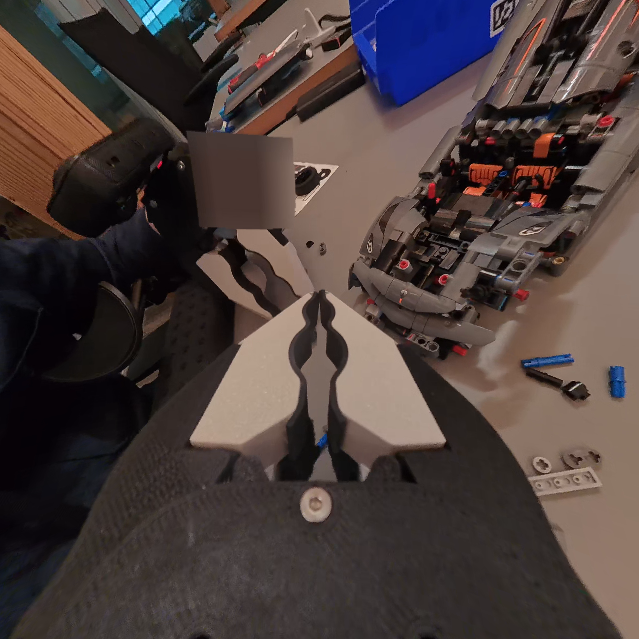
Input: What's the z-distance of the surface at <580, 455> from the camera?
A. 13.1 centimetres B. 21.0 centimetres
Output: A
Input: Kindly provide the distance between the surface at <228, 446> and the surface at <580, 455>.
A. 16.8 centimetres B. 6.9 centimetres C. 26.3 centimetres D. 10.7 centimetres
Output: A
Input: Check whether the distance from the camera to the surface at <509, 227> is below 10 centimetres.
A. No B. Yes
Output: A
